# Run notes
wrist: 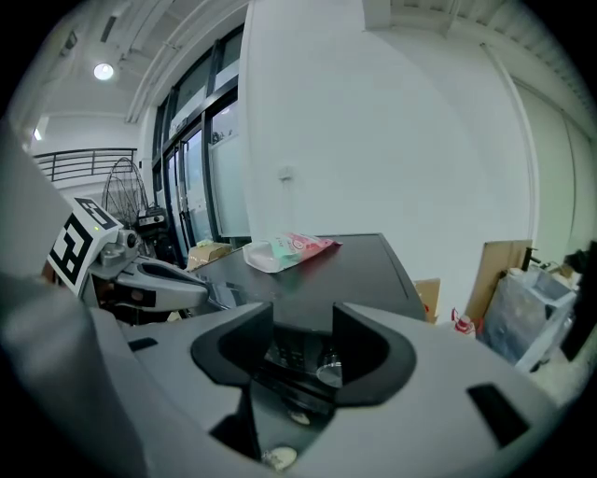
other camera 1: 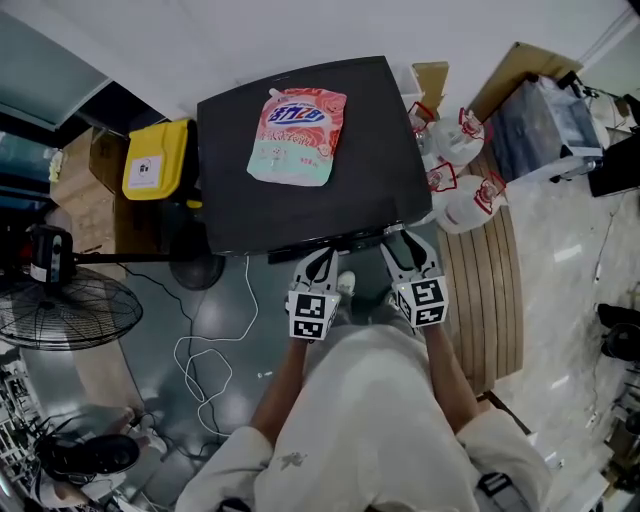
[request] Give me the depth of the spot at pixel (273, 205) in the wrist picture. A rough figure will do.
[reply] about 1014 millimeters
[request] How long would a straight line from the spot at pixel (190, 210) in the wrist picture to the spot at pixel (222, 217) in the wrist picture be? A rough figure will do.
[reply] about 883 millimeters
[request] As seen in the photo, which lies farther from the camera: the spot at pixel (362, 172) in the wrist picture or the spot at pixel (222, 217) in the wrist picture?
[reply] the spot at pixel (222, 217) in the wrist picture
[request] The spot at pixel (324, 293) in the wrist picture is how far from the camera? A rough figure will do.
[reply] about 223 millimeters
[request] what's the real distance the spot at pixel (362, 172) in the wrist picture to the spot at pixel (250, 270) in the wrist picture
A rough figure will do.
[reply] about 772 millimeters
